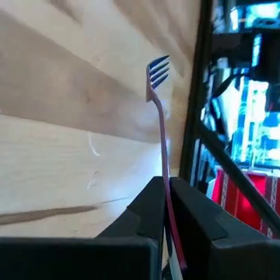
Am I right that the spot at column 84, row 204 is closer to the camera than the spot at column 2, row 261, or not?
[1] No [2] Yes
1
What depth would a depth sensor at the camera report for the spot at column 214, row 57?
[1] 41 cm [2] 25 cm [3] 68 cm [4] 15 cm
1
From where this photo was taken, how far away is the spot at column 131, row 139?
[1] 48 cm [2] 24 cm [3] 94 cm
2
Compute the depth of the spot at column 76, row 13 in camera coordinates.
[1] 11 cm [2] 15 cm
2
